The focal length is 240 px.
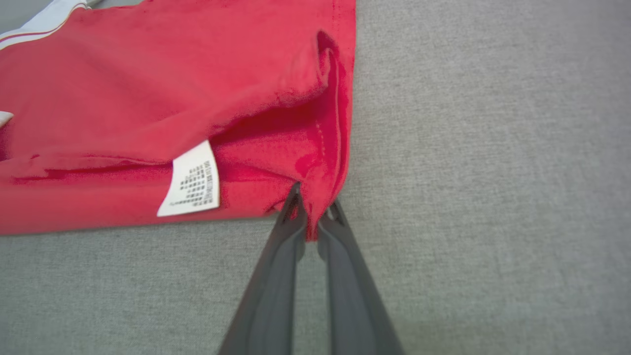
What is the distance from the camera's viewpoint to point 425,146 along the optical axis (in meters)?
0.135

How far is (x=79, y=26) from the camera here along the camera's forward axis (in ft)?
0.729

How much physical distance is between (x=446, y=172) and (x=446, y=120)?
0.032m

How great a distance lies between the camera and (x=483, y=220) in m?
0.119

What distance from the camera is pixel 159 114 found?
0.535ft

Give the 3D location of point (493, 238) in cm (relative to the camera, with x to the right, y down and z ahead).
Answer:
(8.7, 3.2, 11.6)

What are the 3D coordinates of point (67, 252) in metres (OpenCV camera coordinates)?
(-0.161, 0.051, 0.149)

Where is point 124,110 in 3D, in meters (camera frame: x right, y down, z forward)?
(-0.138, -0.046, 0.172)

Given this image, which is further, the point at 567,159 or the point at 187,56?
the point at 187,56

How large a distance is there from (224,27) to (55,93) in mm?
155

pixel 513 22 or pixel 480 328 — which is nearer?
pixel 480 328

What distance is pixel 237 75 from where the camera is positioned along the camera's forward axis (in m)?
0.165

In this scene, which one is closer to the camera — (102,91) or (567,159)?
(567,159)

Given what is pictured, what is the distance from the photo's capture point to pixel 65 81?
195mm

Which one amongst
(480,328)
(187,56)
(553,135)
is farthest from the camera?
(187,56)

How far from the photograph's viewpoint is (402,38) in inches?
6.43

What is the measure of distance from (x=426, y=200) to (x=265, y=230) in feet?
0.287

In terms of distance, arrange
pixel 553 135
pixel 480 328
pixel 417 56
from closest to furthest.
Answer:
pixel 480 328, pixel 553 135, pixel 417 56

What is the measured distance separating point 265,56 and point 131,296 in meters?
0.172

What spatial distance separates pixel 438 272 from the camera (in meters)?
0.115

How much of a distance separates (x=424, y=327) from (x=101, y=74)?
279mm

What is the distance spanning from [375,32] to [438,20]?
4.4 centimetres

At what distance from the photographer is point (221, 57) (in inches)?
6.91
